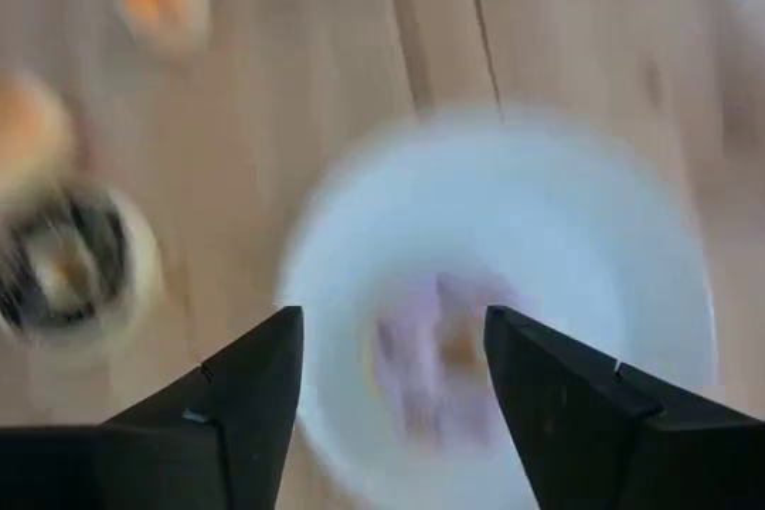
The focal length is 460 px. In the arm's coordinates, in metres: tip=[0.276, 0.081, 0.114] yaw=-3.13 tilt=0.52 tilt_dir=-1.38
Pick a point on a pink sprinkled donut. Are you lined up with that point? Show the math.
Pink sprinkled donut: at (439, 354)
Spot straight below the gripper: (406, 326)
Offset right in the picture ~ 0.017 m
Offset up in the picture ~ -0.013 m
Picture right, in the arm's axes = (cos(yaw), sin(yaw)) = (cos(-3.13), sin(-3.13)) = (-1.000, -0.012)
Picture up, in the arm's axes = (-sin(yaw), cos(yaw)) = (0.012, -1.000)
Move = offset right * picture right + offset up * picture up = 0.017 * (-1.000, -0.012) + (-0.013) * (0.012, -1.000) = (-0.017, 0.013) m
Target = tip + move = (0.276, 0.081) + (-0.017, 0.013) = (0.259, 0.094) m
Length of the move = sqrt((-0.017)**2 + 0.013**2) = 0.021 m
Lined up (within 0.02 m)? 0.021 >= 0.02, so no
